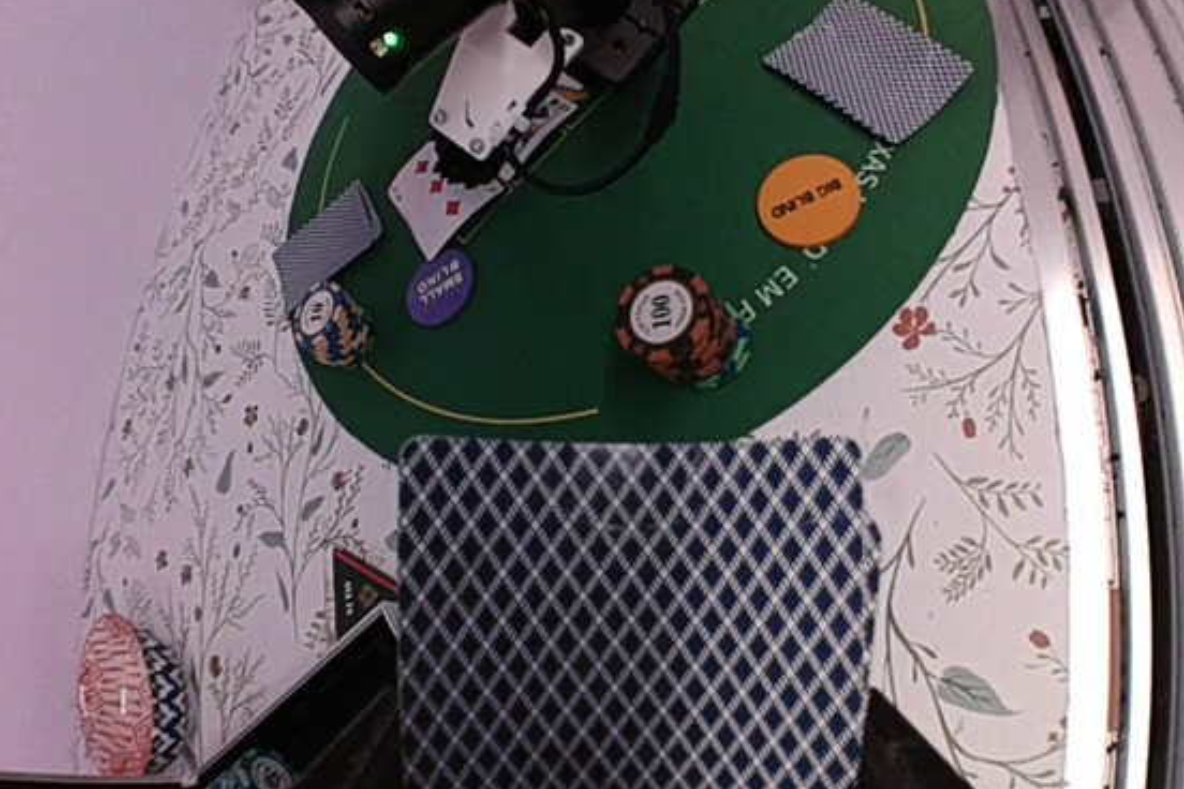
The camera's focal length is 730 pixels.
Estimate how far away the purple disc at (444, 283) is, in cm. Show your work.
True span ≈ 4.7 cm
Edge pixels: (411, 317), (469, 259)
Span in the image = sqrt((469 - 411)^2 + (317 - 259)^2) = 82 px
Distance from the camera = focal length * true span / span in the image = 730 * 4.7 / 82 = 41.8 cm
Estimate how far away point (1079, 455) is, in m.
0.250
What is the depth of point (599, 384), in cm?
34.1
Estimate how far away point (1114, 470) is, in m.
0.255
